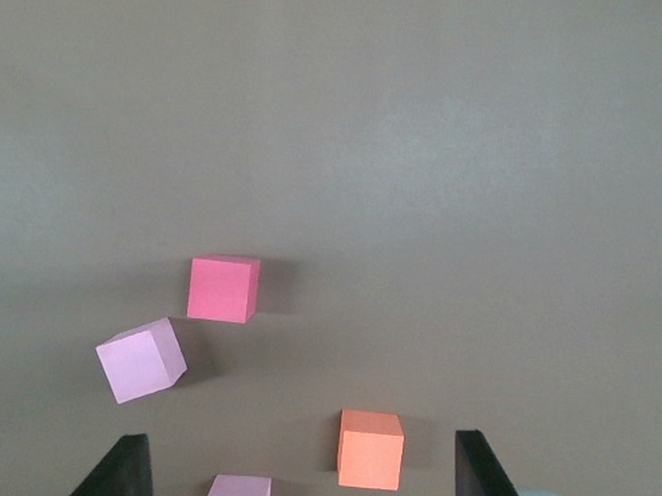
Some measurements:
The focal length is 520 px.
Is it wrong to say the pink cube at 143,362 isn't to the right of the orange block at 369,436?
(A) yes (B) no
(B)
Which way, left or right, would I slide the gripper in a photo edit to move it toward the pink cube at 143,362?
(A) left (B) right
(A)
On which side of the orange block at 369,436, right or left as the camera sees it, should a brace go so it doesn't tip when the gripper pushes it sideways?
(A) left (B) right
(B)
